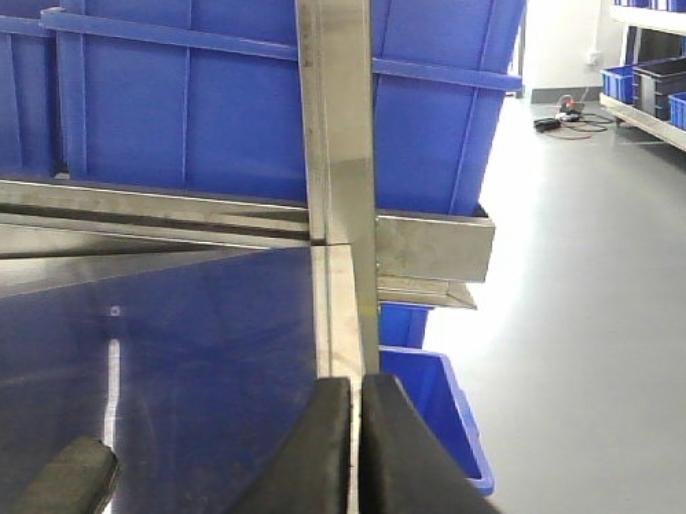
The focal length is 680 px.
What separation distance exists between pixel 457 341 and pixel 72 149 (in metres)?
1.564

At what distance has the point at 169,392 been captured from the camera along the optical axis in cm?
42.9

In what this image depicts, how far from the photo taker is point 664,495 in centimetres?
147.8

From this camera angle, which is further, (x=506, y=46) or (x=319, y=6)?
(x=506, y=46)

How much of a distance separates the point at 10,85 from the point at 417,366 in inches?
33.17

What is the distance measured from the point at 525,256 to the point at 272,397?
2353 millimetres

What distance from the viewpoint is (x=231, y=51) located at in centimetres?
65.2

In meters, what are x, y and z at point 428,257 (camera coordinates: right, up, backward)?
(0.090, -0.001, -0.718)

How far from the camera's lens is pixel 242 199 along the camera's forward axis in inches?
27.15

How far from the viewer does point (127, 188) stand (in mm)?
685

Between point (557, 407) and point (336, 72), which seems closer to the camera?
point (336, 72)

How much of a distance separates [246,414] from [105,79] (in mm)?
423

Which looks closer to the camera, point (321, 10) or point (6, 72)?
point (321, 10)

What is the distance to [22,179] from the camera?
675 millimetres

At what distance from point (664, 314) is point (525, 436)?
0.828 metres

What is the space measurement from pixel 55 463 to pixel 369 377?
0.939ft

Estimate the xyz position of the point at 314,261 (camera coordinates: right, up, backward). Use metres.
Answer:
(-0.026, -0.005, -0.610)

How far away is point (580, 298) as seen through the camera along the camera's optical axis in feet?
7.613

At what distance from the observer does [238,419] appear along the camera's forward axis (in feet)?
1.315

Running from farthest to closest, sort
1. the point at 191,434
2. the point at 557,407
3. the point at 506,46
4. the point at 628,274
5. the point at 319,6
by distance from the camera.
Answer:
the point at 628,274
the point at 557,407
the point at 506,46
the point at 319,6
the point at 191,434

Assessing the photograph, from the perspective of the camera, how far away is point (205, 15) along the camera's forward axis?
2.158 feet

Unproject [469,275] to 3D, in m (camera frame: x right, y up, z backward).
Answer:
(0.136, -0.020, -0.727)

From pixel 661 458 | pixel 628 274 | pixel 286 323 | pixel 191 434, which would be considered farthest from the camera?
pixel 628 274
